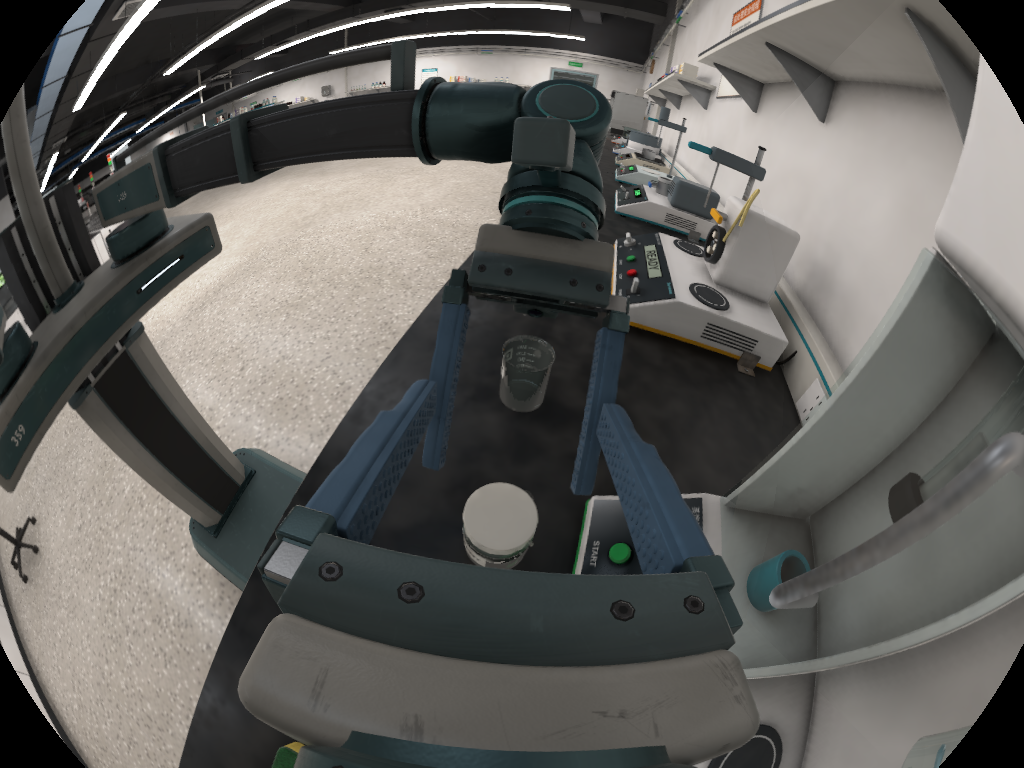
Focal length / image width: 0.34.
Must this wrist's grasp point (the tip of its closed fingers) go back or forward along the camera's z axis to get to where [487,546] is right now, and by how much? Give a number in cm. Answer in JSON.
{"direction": "forward", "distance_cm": 7.3}

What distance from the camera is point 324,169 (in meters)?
4.869

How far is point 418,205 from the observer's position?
3317 mm

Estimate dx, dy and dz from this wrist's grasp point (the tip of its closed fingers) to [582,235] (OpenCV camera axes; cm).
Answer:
(3.7, -9.7, 1.7)

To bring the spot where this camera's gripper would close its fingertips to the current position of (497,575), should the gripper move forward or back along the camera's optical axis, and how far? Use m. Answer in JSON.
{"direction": "back", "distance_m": 0.112}

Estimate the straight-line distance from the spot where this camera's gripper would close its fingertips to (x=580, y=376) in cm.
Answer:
33.5

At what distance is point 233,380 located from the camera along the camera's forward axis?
1.491 m

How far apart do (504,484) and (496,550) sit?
57 mm

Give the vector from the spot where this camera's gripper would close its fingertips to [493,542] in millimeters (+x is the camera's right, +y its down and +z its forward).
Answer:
(-17, 109, 76)

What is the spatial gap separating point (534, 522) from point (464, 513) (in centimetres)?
5.6

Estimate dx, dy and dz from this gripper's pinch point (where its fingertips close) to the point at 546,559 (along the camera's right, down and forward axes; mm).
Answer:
(31, 162, 143)

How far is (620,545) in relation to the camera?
268 mm

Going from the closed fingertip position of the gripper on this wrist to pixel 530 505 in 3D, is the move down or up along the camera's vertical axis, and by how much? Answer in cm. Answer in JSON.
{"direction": "down", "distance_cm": 8.7}

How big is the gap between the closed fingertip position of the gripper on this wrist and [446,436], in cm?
5.8

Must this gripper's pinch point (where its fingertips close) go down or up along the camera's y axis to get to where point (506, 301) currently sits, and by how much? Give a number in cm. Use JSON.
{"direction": "up", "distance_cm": 6.5}

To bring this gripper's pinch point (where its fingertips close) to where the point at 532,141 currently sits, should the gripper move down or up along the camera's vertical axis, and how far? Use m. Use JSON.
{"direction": "up", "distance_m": 0.112}

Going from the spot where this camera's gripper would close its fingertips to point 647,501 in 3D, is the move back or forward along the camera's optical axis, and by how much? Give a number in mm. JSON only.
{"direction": "back", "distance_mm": 71}

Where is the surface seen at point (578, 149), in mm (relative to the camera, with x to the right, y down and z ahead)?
(42, -147, 179)

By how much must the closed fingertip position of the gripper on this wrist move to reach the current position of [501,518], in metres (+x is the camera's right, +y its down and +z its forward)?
(-0.012, 0.094, 0.090)

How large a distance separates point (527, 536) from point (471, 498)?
54 millimetres
